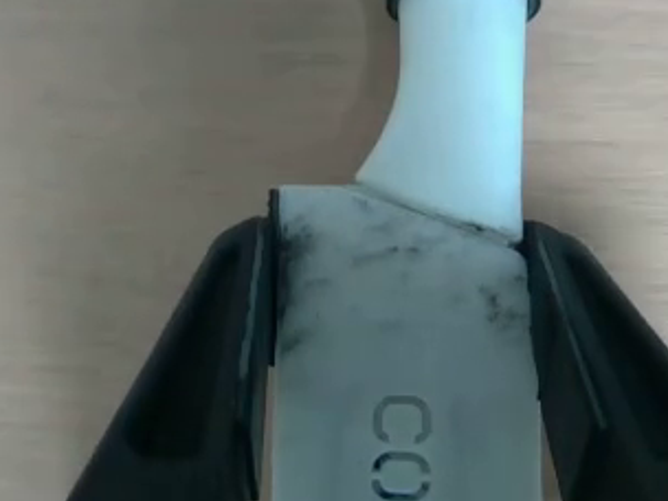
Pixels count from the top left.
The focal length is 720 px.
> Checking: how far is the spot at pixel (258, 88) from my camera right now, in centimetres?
Around 16 cm
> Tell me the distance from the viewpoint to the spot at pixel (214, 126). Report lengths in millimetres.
Around 164 mm
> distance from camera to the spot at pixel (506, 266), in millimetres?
Around 121 mm
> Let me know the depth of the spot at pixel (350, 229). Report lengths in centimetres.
Around 12 cm
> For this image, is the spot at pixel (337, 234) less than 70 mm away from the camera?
No
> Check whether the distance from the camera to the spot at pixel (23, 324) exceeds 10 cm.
Yes
